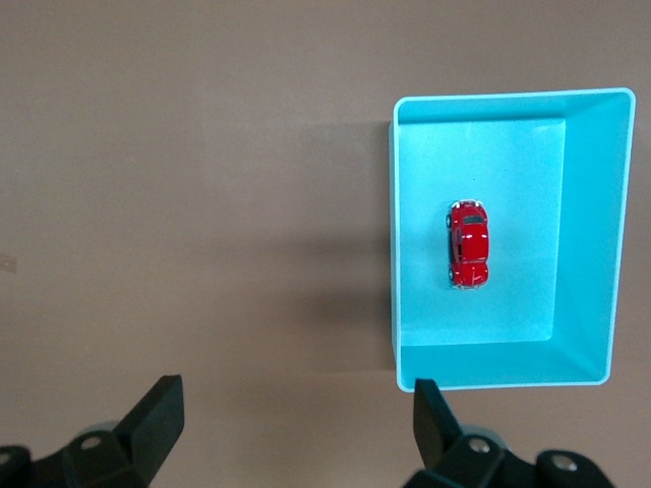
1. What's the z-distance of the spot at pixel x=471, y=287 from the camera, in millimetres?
The spot at pixel x=471, y=287 appears at a camera distance of 499 mm.
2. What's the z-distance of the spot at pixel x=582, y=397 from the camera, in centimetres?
From where the picture was taken, the spot at pixel x=582, y=397 is about 55.0 cm away.
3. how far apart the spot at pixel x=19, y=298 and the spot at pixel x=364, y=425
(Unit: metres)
In the real scene, the spot at pixel x=19, y=298 and the spot at pixel x=364, y=425 are separated by 0.508 m, point to point.
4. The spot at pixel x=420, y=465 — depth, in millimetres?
The spot at pixel x=420, y=465 sits 571 mm from the camera.
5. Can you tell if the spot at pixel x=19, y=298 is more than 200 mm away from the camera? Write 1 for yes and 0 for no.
1
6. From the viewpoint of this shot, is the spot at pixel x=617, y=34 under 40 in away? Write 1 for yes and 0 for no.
1
